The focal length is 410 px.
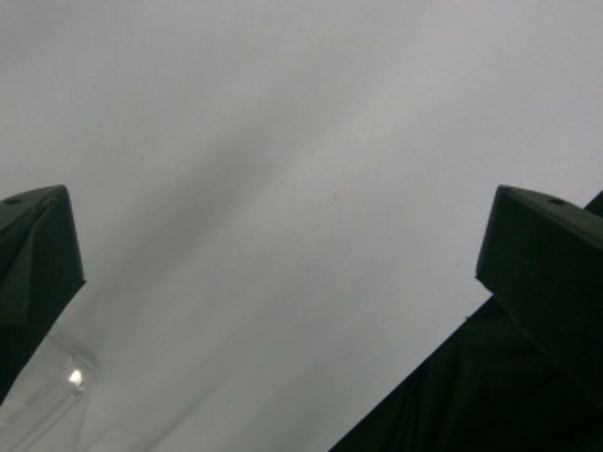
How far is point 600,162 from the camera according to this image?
0.711ft

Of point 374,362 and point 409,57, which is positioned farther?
point 374,362

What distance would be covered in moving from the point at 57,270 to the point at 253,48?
0.109 m

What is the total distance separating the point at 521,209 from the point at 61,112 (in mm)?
138

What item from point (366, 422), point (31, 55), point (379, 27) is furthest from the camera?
point (366, 422)

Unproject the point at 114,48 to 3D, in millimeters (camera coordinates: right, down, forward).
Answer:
(-64, -61, 133)

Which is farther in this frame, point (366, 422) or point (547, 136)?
point (366, 422)

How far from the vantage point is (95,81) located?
133 mm

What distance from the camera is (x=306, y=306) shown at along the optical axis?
182 mm

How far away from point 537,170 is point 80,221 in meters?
0.205

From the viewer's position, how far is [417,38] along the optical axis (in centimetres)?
16.9

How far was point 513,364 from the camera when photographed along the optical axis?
31.2 centimetres

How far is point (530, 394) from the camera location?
1.027 feet

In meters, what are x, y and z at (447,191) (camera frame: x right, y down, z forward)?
(0.065, -0.016, 0.192)

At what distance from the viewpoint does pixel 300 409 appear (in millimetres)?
194

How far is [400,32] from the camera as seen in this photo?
16.6 centimetres
